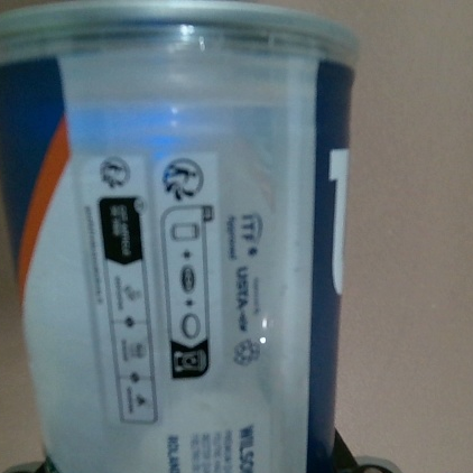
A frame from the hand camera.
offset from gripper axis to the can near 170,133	left: 0.1 cm; up: 9.2 cm
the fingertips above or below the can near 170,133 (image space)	below
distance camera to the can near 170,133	6.9 cm
